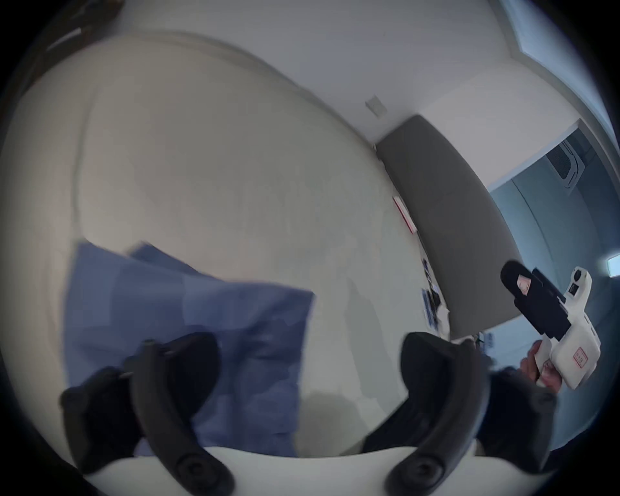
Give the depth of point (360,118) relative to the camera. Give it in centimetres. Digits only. 112.9
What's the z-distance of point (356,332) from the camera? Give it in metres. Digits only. 0.288
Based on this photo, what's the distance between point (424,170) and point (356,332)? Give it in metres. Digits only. 1.144
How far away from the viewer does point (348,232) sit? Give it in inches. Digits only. 16.0
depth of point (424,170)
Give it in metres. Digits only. 0.964
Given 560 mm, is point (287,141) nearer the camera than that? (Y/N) Y
